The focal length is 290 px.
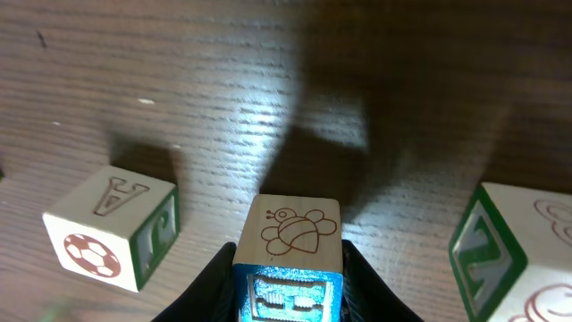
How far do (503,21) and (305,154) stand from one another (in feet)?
0.19

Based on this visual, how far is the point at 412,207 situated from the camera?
0.09 m

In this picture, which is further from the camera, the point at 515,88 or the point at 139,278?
the point at 139,278

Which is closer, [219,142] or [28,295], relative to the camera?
[219,142]

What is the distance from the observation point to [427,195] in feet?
0.30

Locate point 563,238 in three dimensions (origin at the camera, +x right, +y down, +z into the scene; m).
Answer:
(0.063, 0.018, 0.065)

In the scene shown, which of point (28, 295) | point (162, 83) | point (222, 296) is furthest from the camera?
point (28, 295)

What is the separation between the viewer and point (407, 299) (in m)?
0.12

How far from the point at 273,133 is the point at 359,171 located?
2.9 centimetres

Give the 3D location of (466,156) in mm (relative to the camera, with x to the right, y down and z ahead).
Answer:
(52, -1, 81)

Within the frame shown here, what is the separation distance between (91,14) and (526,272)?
0.423ft

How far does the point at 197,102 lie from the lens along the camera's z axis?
0.09m

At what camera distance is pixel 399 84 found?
0.08 m

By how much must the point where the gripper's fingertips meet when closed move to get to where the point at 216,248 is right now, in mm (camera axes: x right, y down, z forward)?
(-29, 4, 31)

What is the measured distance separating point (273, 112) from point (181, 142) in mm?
36

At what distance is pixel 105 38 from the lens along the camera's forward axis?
3.45 inches

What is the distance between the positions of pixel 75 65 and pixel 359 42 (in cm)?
9.1

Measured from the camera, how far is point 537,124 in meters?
0.07

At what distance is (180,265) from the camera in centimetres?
13.8

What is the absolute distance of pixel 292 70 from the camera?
0.08 metres

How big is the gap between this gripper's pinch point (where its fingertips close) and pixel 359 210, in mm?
32

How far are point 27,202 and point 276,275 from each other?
0.455ft

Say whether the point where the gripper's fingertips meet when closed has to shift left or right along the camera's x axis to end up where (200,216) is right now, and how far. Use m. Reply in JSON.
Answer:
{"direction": "left", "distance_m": 0.033}

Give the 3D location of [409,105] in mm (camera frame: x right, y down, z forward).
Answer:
(34, -15, 78)

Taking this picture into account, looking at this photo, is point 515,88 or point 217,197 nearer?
point 515,88

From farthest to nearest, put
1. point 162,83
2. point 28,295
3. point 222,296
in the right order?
point 28,295 → point 162,83 → point 222,296

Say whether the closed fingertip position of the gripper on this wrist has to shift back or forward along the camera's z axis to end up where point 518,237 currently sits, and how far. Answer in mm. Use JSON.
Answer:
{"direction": "back", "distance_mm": 30}
